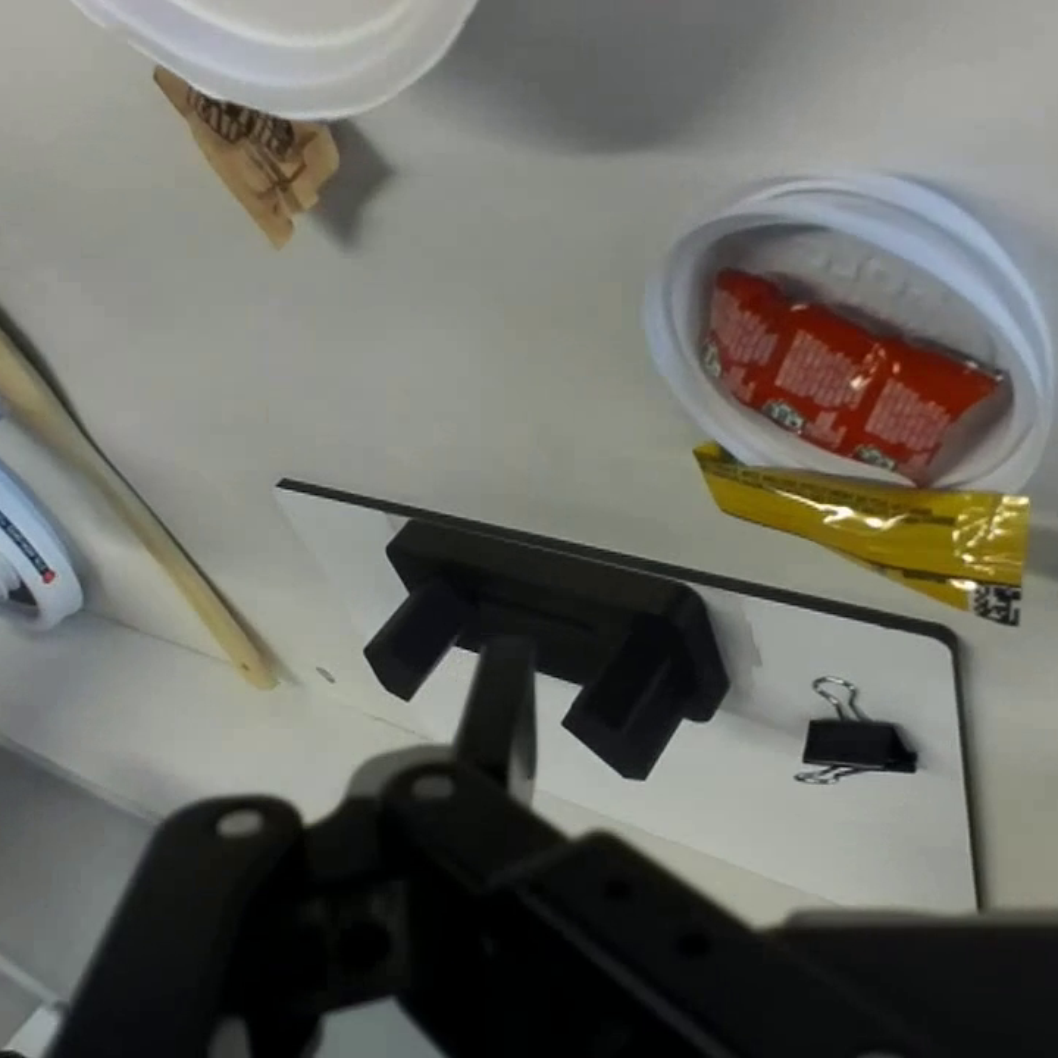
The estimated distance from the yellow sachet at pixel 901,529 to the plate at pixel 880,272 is 0.064 m.
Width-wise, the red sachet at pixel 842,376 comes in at 0.031 m.
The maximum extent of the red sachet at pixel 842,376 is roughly 0.067 m.
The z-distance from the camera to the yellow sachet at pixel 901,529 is 0.259 m.
